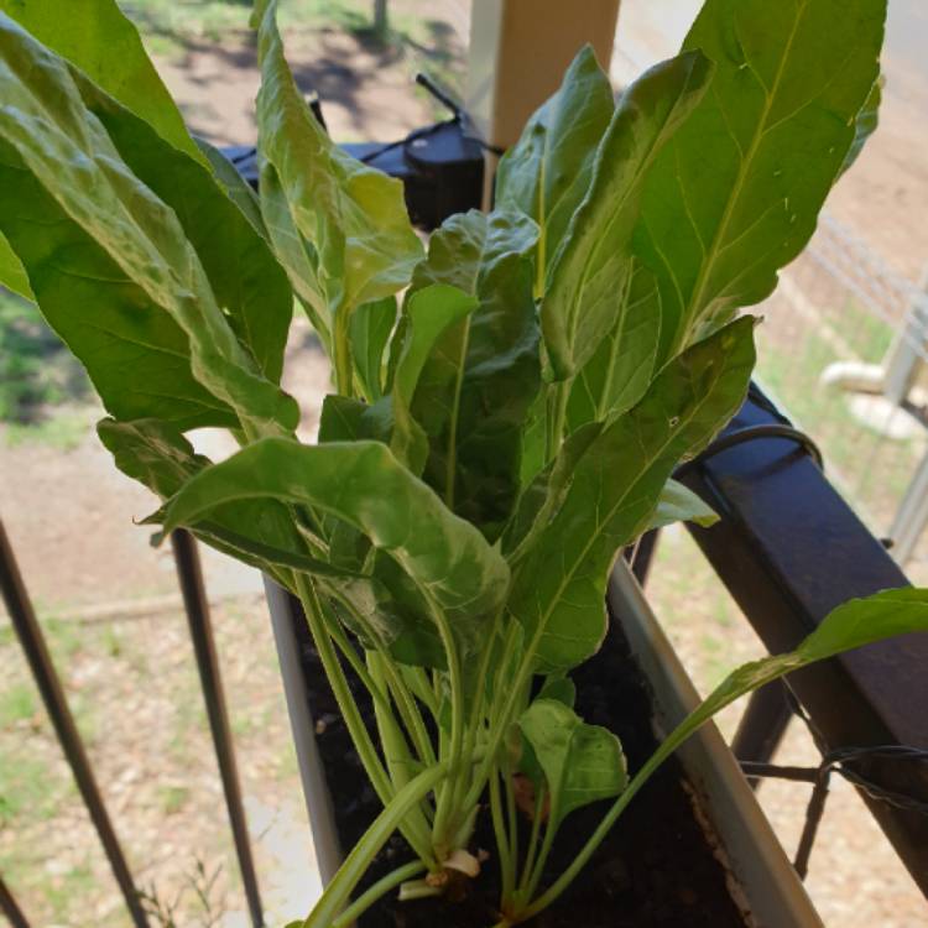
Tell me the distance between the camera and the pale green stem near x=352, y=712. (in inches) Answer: 25.6 in
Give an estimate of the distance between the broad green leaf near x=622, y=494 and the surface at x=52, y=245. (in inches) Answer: 8.4 in
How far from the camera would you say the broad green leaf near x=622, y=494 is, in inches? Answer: 22.2 in
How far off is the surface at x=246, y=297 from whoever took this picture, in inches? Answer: 22.5 in
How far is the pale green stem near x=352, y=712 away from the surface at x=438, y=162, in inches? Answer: 15.1 in
